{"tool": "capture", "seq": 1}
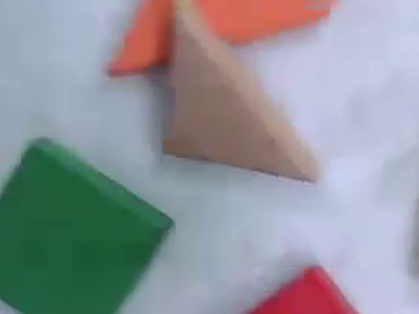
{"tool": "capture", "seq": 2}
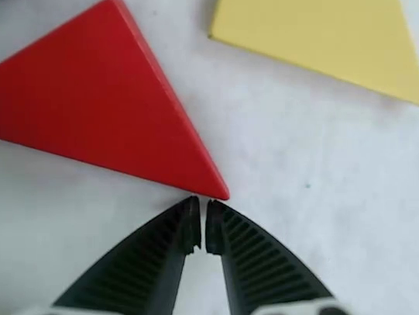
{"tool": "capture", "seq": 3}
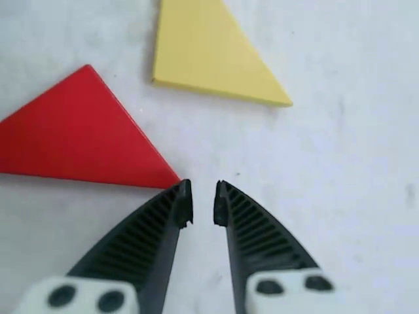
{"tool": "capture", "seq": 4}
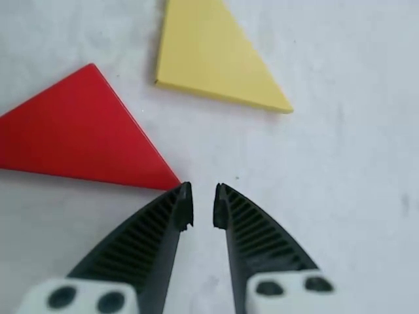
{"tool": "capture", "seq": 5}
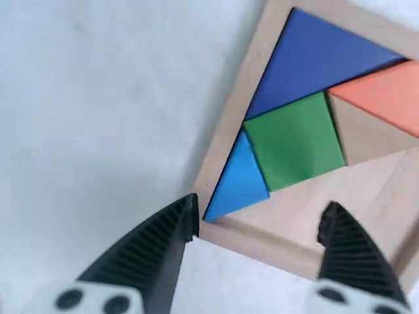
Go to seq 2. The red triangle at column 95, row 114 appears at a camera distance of 10.2 centimetres.
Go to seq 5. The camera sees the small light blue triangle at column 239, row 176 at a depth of 15.4 centimetres.
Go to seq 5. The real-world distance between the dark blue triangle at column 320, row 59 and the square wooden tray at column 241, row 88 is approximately 3.9 centimetres.
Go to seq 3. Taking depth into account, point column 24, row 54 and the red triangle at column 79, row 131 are 4.3 centimetres apart.
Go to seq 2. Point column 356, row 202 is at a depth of 12.9 centimetres.
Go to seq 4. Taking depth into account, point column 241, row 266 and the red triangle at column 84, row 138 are 8.1 centimetres apart.
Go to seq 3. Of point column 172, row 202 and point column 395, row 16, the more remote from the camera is point column 395, row 16.
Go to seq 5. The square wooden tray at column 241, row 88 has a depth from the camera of 14.6 centimetres.
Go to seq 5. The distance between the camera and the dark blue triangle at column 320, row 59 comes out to 14.0 centimetres.
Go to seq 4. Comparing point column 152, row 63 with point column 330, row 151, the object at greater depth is point column 330, row 151.
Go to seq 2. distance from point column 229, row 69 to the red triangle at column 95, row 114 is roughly 4.2 centimetres
